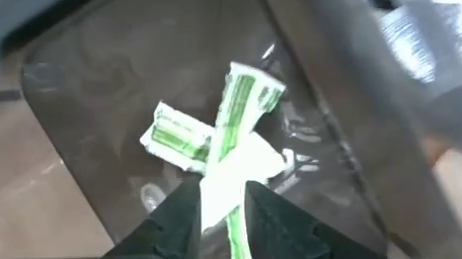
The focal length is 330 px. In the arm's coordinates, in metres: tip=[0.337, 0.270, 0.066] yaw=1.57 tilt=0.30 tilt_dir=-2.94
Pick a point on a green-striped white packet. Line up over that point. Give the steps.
Green-striped white packet: pixel (242, 112)
Where the gripper would land: (223, 176)
Error right in the image ~ 0.008 m
Error up in the image ~ 0.027 m
Image right, in the arm's axes = (cos(yaw), sin(yaw)) = (cos(1.57), sin(1.57)) = (0.001, 1.000)
Image up, in the arm's axes = (-sin(yaw), cos(yaw)) = (-1.000, 0.001)
Move = error right * image right + error up * image up = 0.008 * (0.001, 1.000) + 0.027 * (-1.000, 0.001) = (-0.027, 0.008) m
Target = tip + move = (0.337, 0.270) + (-0.027, 0.008) = (0.310, 0.278) m
Distance to move = sqrt((-0.027)**2 + 0.008**2) = 0.028 m
Lined up before the move (within 0.02 m)? 0.028 >= 0.02, so no
